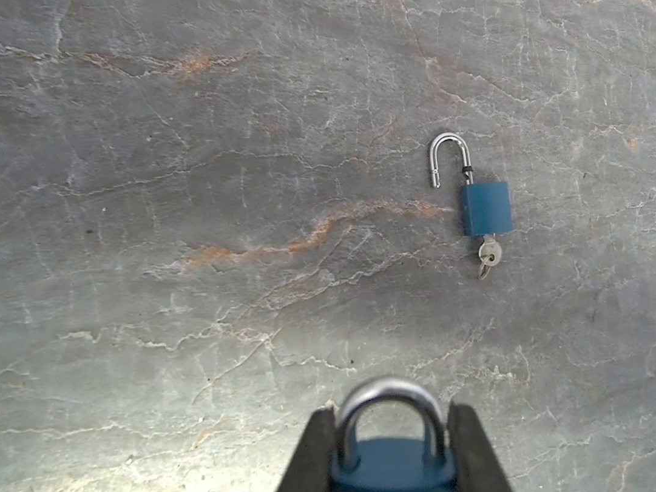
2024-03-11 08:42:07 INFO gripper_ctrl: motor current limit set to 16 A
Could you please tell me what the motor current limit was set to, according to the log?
The motor current limit was set to 16 A.
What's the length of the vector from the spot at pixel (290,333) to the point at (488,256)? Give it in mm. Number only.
149
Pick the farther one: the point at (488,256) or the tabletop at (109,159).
point at (488,256)
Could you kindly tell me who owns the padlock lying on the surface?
I can't tell from the photo.
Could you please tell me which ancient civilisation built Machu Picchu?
The Inca civilisation.
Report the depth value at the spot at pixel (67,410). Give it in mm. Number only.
218
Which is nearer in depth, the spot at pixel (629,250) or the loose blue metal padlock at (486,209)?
loose blue metal padlock at (486,209)
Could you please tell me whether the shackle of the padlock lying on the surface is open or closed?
It is open.
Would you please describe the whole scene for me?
A blue padlock with its shackle open lies on a grey, stone-like surface with pale and rusty veins, and a key is in its base. In the foreground, dark gripper fingers are on either side of another blue padlock with a silver shackle.
